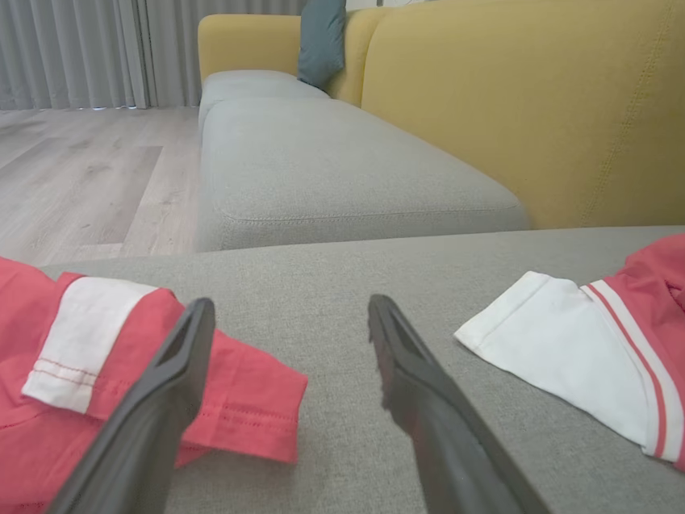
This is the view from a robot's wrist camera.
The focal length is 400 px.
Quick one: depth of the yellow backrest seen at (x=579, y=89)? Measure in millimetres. 674
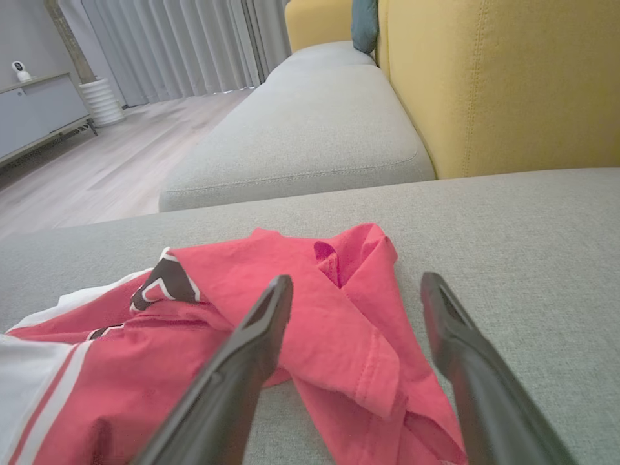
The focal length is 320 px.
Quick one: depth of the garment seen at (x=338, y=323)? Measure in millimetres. 161
